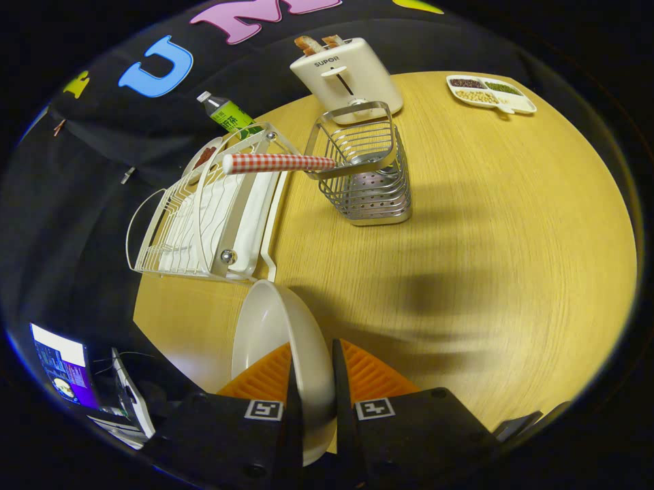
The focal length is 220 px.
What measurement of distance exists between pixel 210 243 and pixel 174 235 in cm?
20.5

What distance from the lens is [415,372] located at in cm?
14.3

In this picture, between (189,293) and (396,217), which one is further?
(189,293)

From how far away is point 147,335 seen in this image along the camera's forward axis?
0.378 metres

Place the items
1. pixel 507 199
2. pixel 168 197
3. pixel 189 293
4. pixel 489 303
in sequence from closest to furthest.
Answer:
1. pixel 489 303
2. pixel 507 199
3. pixel 189 293
4. pixel 168 197

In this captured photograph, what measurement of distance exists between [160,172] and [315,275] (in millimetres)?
1114

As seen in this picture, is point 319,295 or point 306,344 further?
point 319,295

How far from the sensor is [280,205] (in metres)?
0.322

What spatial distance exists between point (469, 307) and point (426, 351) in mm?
55

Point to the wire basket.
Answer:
[365,173]

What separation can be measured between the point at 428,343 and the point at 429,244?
4.05 inches

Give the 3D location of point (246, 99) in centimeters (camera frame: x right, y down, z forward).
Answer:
(-25.1, -54.2, 53.1)

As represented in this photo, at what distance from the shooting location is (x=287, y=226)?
298mm

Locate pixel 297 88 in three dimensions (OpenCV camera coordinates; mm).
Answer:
(-83, -542, 502)

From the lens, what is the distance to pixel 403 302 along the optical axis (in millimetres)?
182

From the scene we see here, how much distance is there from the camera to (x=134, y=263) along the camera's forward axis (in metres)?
0.765

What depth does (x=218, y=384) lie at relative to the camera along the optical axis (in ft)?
0.724

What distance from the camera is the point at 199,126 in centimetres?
63.0
